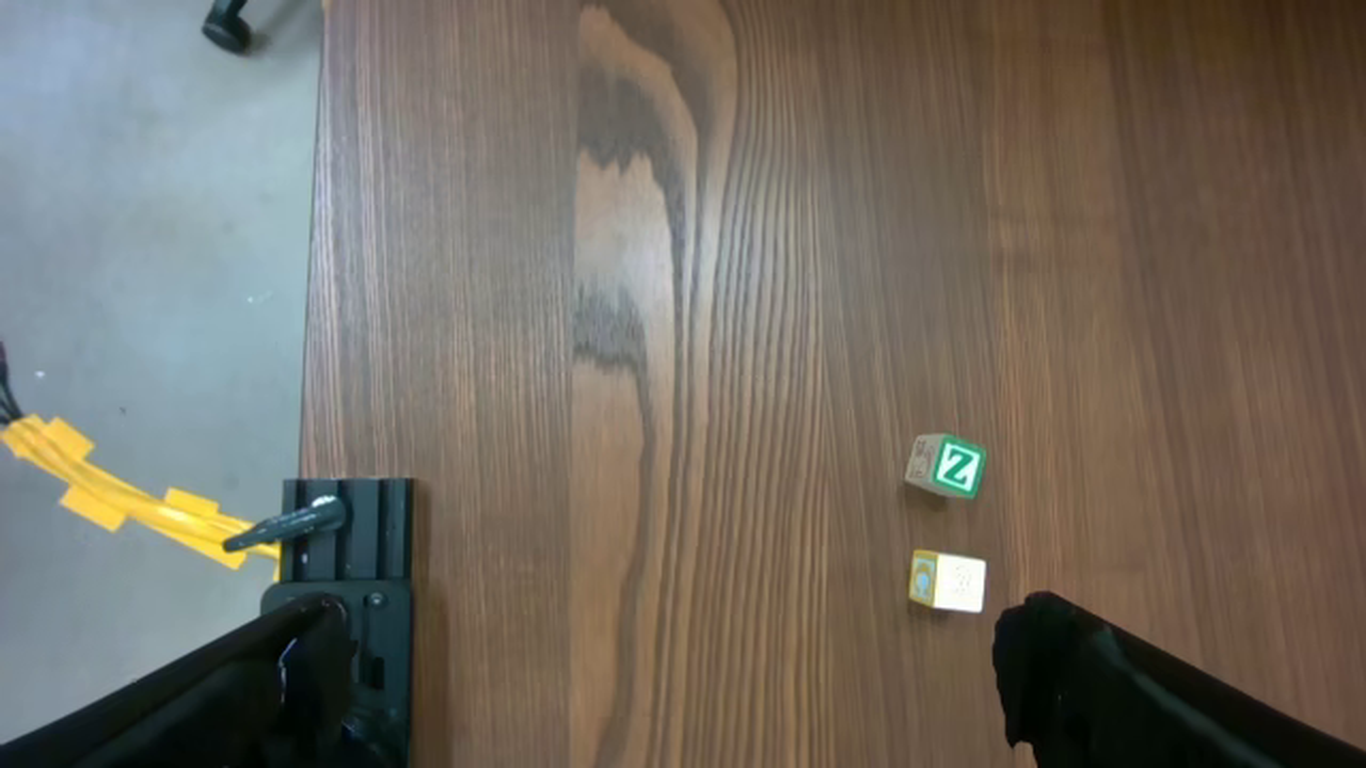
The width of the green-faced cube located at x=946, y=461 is 3.9 centimetres.
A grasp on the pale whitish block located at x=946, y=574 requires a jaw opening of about 4.2 centimetres.
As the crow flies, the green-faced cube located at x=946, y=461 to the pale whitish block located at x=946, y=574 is 6.4 centimetres.
